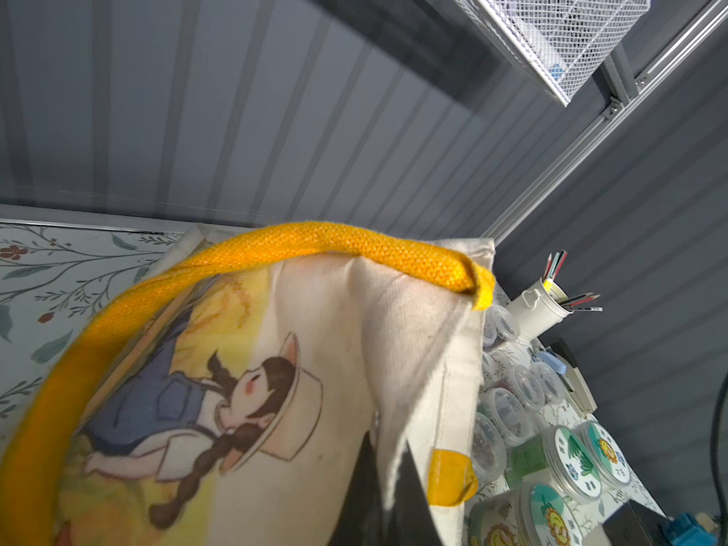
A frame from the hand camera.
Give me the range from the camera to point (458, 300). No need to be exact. about 0.11 m
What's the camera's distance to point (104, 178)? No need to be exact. about 0.35 m
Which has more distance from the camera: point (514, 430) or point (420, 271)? point (514, 430)
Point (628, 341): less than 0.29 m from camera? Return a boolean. false
